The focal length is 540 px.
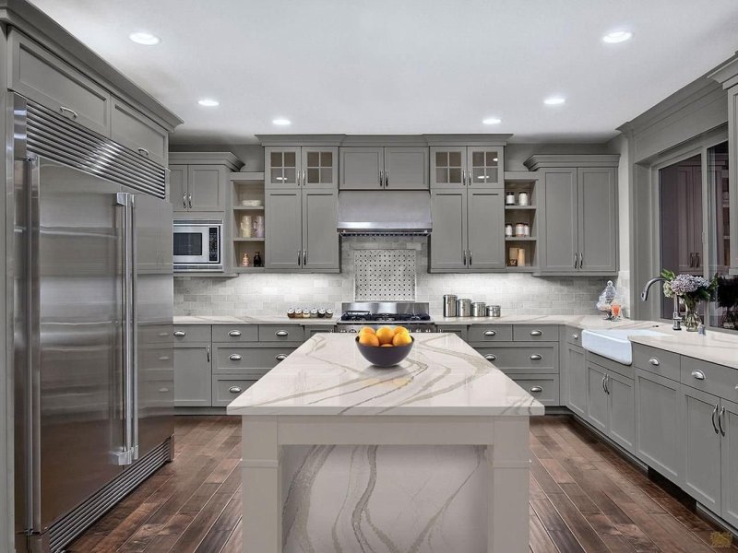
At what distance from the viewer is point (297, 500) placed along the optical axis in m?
2.07

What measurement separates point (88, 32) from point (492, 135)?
11.9 ft

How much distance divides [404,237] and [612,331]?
2.27m

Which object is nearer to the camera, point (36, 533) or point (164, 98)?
point (36, 533)

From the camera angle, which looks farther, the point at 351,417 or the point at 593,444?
the point at 593,444

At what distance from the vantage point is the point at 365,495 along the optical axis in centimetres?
207

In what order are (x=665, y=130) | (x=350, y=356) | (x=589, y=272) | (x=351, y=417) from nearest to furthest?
(x=351, y=417) → (x=350, y=356) → (x=665, y=130) → (x=589, y=272)

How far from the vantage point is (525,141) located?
5.62m

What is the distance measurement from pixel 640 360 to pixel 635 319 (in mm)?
1663

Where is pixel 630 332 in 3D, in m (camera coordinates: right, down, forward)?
(2.04, 0.43, 4.19)

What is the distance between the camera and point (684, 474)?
9.93 feet

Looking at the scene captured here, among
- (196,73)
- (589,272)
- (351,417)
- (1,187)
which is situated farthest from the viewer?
(589,272)

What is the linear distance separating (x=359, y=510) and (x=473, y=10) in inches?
99.0

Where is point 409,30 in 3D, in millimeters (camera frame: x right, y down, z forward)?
(230, -1411, 3086)

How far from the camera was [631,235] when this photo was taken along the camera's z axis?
5.08 meters

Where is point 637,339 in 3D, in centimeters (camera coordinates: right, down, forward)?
(180, 42, 360)

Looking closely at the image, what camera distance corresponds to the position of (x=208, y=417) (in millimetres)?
5156

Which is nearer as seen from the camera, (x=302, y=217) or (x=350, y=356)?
(x=350, y=356)

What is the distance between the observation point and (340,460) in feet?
6.81

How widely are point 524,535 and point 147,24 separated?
3.11m

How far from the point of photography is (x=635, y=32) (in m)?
3.11

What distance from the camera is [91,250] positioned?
9.20ft

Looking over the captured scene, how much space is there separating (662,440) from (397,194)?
3141 millimetres
